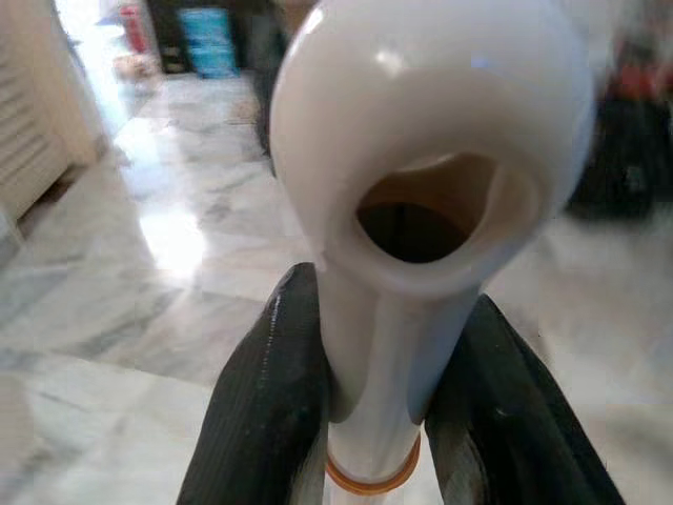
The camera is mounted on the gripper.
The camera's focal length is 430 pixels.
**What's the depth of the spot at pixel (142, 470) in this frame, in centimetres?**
81.9

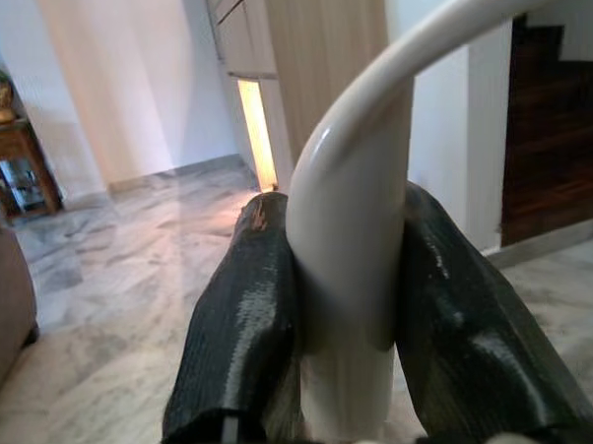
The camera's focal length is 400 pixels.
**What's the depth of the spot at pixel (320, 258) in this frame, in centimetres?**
6.8

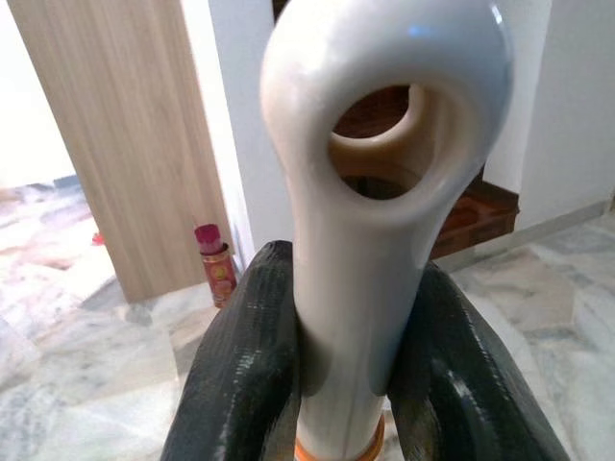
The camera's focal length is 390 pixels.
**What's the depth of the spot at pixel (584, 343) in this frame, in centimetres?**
105.1

